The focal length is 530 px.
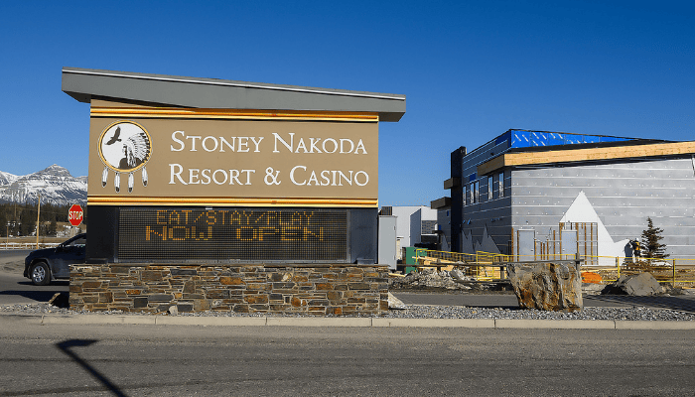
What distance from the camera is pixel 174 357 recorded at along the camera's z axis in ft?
23.3

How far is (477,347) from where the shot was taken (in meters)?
8.26

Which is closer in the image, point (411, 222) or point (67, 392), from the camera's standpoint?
point (67, 392)

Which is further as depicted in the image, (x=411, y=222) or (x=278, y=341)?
(x=411, y=222)

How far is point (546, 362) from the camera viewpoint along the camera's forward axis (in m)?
7.25

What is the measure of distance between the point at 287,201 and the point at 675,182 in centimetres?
2714

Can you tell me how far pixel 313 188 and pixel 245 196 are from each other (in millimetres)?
1446

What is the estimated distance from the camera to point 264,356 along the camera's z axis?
7.30m

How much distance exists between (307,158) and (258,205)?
4.85 ft

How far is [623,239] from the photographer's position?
29266 millimetres

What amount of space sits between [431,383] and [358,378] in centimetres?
85

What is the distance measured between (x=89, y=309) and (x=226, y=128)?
4.67 m

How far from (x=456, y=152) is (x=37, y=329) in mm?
37529

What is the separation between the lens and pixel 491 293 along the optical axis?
19.0 metres

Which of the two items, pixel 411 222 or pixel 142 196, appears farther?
pixel 411 222

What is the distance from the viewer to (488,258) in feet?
108

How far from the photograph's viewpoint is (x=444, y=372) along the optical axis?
260 inches

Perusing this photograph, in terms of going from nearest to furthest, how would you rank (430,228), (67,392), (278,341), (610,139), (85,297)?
(67,392), (278,341), (85,297), (610,139), (430,228)

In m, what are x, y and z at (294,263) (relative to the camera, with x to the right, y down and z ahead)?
(-1.12, 1.38, 11.16)

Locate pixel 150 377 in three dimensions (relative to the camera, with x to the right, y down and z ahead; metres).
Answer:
(-2.27, 2.06, 6.07)

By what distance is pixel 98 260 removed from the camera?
10.9 meters

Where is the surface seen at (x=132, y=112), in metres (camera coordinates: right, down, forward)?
(-4.62, -1.85, 11.34)

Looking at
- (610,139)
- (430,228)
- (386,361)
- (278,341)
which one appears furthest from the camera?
(430,228)
